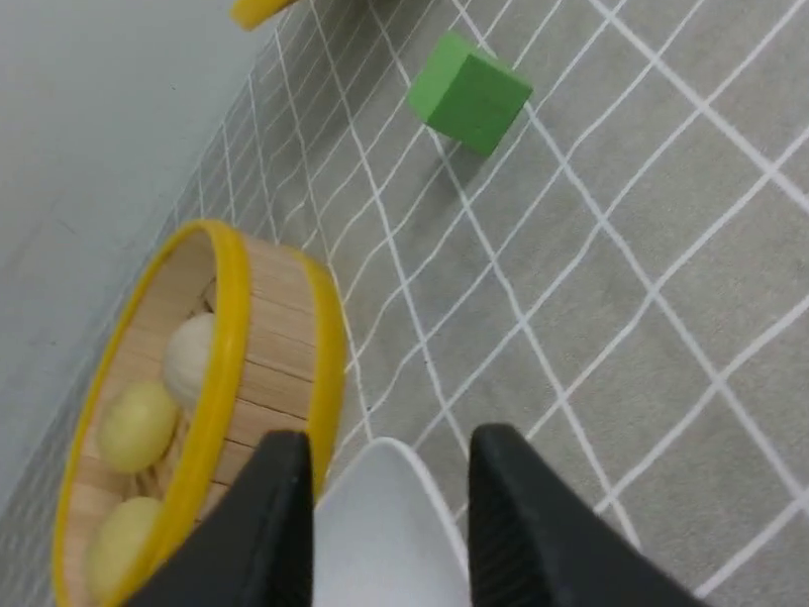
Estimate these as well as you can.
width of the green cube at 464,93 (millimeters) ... 46
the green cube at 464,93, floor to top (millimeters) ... 35
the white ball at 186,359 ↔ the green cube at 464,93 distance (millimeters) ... 204
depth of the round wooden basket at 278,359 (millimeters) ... 434
